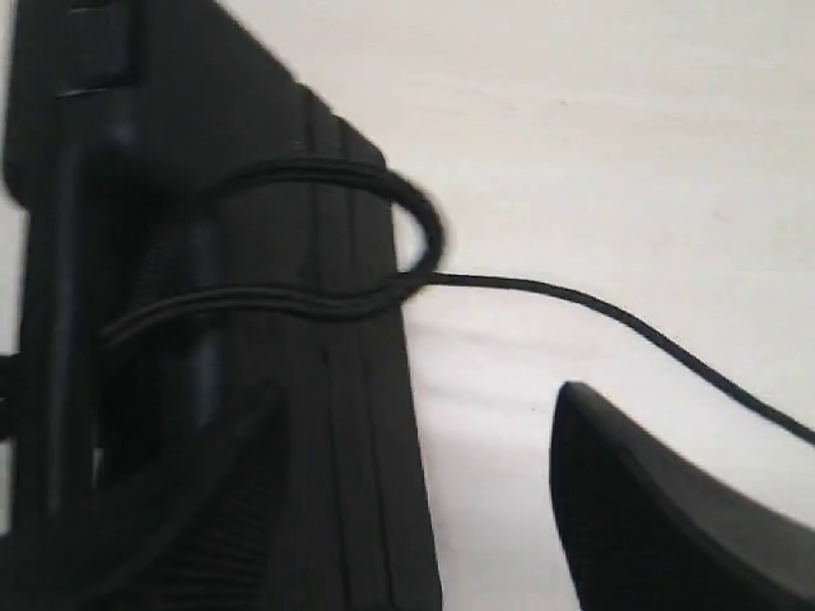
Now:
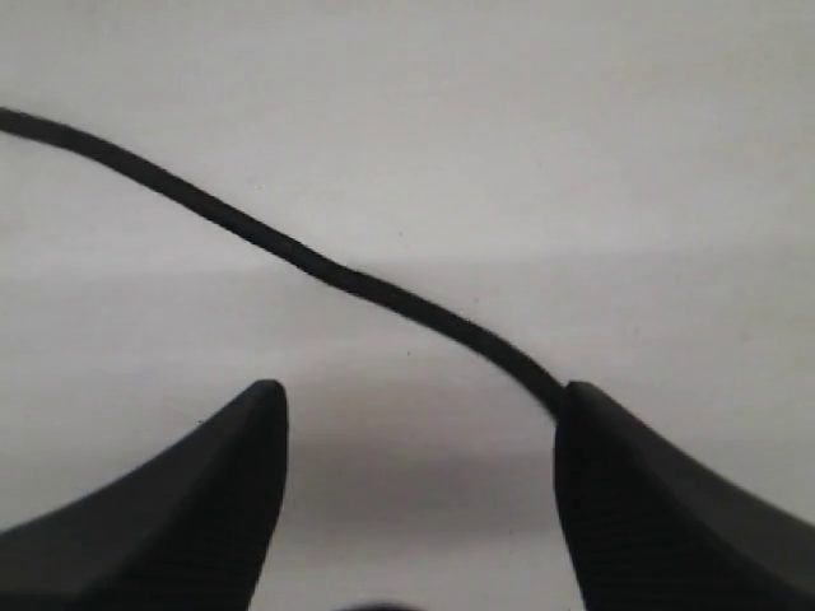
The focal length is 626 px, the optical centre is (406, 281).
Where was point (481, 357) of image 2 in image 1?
out of view
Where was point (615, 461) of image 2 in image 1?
on the gripper
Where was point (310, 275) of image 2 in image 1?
[750, 403]
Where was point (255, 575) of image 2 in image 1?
on the gripper
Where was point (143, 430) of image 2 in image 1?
hidden
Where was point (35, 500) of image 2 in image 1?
hidden
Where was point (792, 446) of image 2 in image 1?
out of view
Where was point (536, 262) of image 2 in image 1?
out of view
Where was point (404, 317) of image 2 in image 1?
[801, 439]
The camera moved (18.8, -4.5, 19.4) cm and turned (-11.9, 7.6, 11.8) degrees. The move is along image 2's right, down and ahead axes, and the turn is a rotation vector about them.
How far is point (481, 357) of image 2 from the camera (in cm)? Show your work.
Match in image 1: out of view, so can't triangulate
Depth: about 21.6 cm
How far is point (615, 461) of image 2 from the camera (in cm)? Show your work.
Match in image 1: it moves with the camera, so can't triangulate
Depth: about 9.1 cm
